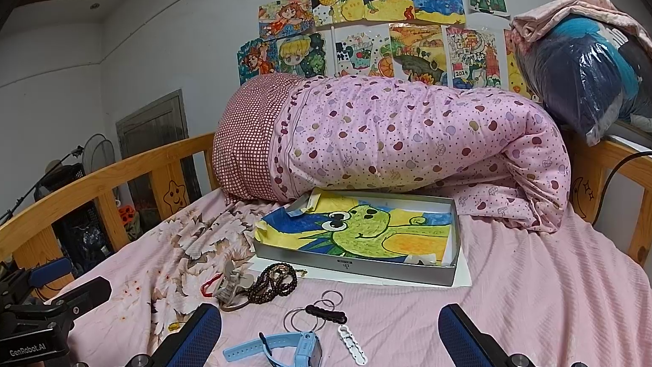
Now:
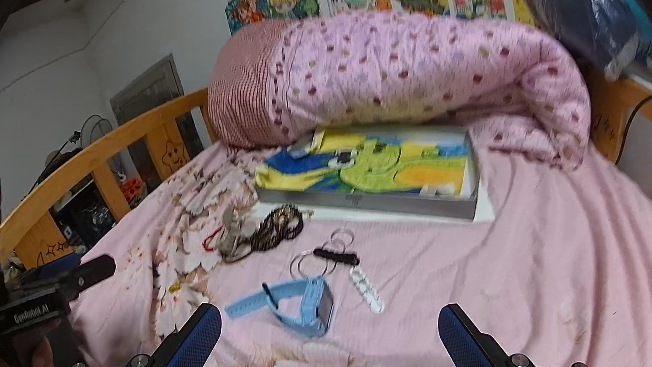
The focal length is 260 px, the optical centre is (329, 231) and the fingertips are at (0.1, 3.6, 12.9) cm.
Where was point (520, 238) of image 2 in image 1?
[494, 301]
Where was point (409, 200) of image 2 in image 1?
[395, 266]
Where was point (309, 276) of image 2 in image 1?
[302, 331]
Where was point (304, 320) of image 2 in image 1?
out of view
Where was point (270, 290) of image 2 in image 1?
[265, 339]
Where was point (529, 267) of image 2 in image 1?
[500, 327]
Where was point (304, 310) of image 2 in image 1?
[297, 359]
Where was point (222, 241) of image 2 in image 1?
[221, 290]
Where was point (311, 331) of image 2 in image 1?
out of view
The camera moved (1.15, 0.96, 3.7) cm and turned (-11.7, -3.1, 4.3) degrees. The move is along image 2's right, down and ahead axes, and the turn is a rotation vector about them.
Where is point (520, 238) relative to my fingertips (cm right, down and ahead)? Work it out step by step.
In image 1: (494, 301)
Lens distortion: too large to triangulate
Depth by eye ≈ 23.8 cm
Right of the camera ≈ 21.8 cm
Down from the camera ≈ 0.7 cm
Offset = (right, down, depth) - fingertips = (21.8, 0.7, 23.8) - (0.1, 3.6, 12.9) = (21.7, -2.9, 10.9) cm
Is that point where the fingertips would close? no
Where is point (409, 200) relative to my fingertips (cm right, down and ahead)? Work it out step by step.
In image 1: (395, 266)
Lens distortion: small
Without the rotation = (395, 266) rotated by (11.7, 3.1, -4.3) degrees = (410, 207)
Shift in y = 207 - 200 = 7 px, too small to triangulate
Depth by eye ≈ 31.6 cm
Right of the camera ≈ 10.1 cm
Down from the camera ≈ -3.9 cm
Offset = (right, down, depth) - fingertips = (10.1, -3.9, 31.6) - (0.1, 3.6, 12.9) = (10.0, -7.5, 18.7) cm
Is that point where the fingertips would close? no
